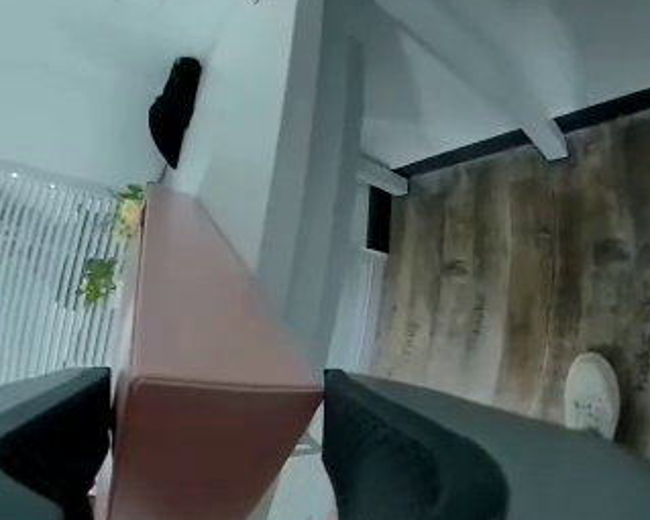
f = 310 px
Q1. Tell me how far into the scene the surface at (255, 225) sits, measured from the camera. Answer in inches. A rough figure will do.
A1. Measured from the camera, the surface at (255, 225) is 7 inches away.

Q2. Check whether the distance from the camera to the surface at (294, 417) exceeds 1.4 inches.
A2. Yes

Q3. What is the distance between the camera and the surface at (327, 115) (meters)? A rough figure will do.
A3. In this image, the depth of the surface at (327, 115) is roughly 0.22 meters.

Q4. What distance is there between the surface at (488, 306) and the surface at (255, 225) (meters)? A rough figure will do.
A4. The surface at (255, 225) lies at a distance from the surface at (488, 306) of about 0.79 meters.

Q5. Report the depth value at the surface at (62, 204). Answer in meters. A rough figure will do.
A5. The surface at (62, 204) is at a depth of 0.54 meters.

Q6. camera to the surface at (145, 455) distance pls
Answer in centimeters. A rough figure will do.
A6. The distance between the lens and the surface at (145, 455) is 7 centimeters.

